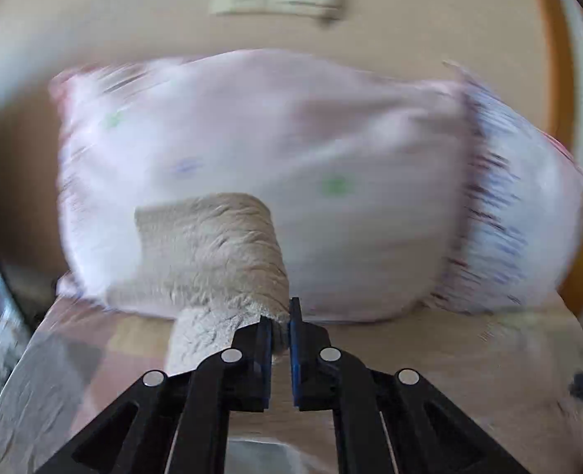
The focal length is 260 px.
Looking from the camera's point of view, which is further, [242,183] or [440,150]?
[440,150]

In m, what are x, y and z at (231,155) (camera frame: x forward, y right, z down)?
(0.234, -0.057, -0.079)

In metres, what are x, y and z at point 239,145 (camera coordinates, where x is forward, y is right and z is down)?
(0.233, -0.050, -0.088)

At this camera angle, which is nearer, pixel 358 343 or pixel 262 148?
pixel 262 148

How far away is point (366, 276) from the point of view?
11.91 inches

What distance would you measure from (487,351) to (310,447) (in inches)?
12.70

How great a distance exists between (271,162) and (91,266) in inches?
10.39

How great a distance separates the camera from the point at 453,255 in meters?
0.371

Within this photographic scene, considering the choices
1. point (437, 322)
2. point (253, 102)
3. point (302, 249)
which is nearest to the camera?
point (253, 102)

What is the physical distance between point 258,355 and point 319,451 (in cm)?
18.2

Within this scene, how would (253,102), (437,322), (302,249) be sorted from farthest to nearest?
(437,322) → (302,249) → (253,102)

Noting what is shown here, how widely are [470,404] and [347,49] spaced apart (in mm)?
560

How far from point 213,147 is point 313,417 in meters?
0.282

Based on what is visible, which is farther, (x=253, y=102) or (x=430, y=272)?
(x=430, y=272)

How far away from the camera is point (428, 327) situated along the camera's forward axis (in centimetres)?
33.5

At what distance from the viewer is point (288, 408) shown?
0.693 feet

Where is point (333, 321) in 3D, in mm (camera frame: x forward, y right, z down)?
(324, 56, 112)

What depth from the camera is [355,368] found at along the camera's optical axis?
2.82 inches

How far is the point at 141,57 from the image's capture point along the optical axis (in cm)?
30.2

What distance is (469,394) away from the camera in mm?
228

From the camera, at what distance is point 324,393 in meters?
0.067

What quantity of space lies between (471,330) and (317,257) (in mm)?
311

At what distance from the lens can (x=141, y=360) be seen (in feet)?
0.740
